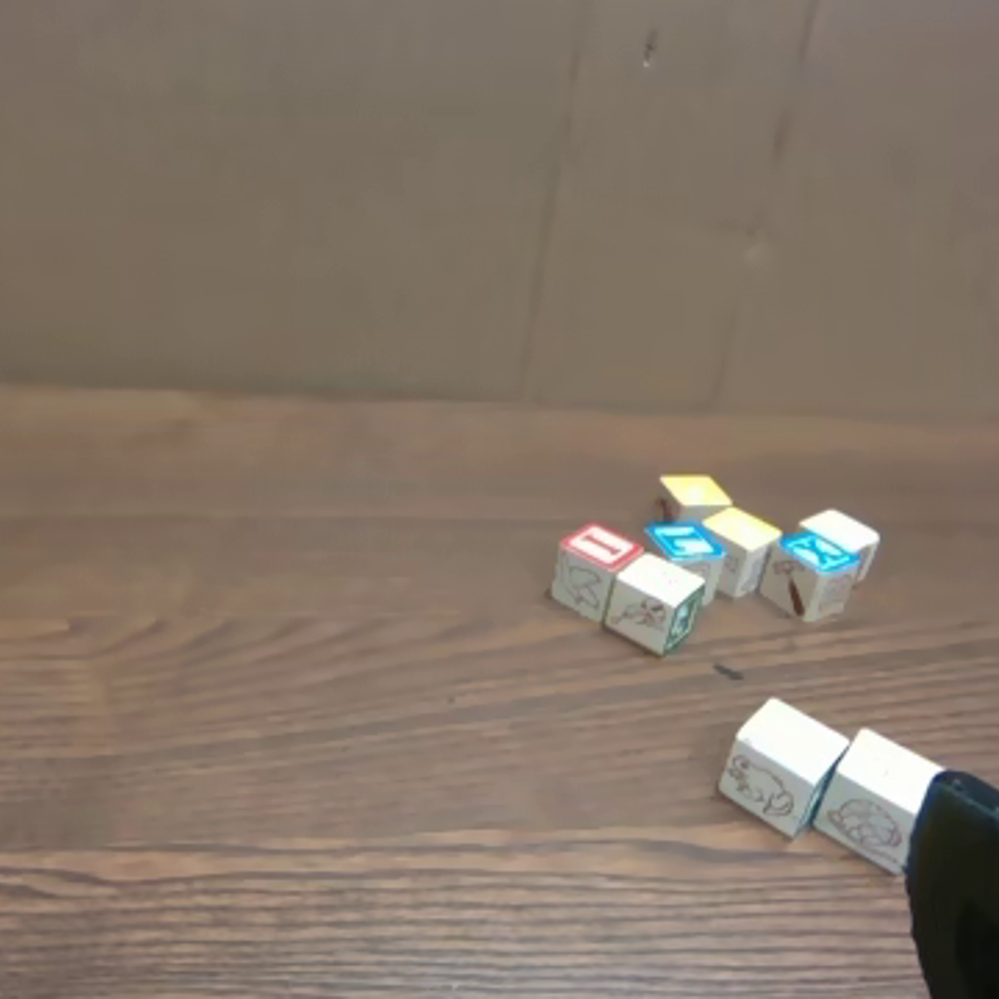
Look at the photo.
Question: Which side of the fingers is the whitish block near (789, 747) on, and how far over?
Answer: Lining my fingers up with the whitish block near (789, 747) takes a sideways move of 12.8 centimetres right.

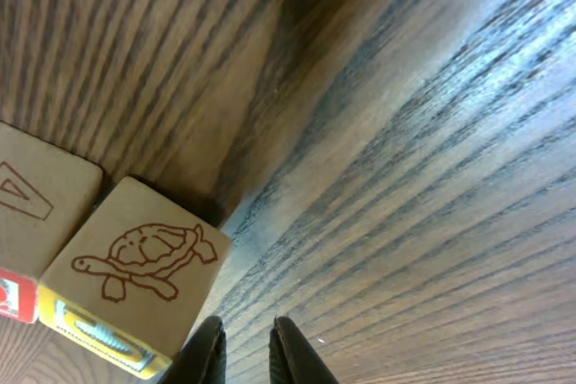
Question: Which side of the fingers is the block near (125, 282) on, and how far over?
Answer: Lining my fingers up with the block near (125, 282) takes a sideways move of 2.3 centimetres left.

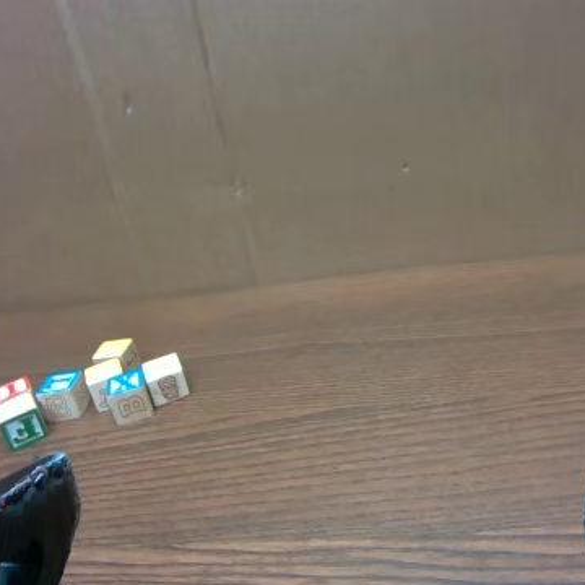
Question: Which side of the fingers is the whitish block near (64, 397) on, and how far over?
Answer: Lining my fingers up with the whitish block near (64, 397) takes a sideways move of 22.4 centimetres left.

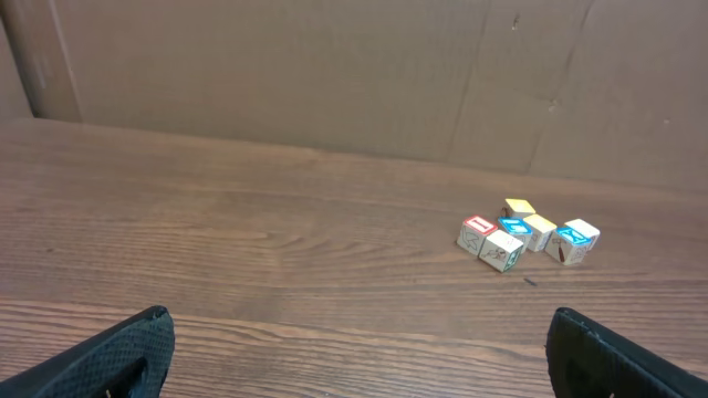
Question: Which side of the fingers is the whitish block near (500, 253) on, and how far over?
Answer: Lining my fingers up with the whitish block near (500, 253) takes a sideways move of 15.3 centimetres right.

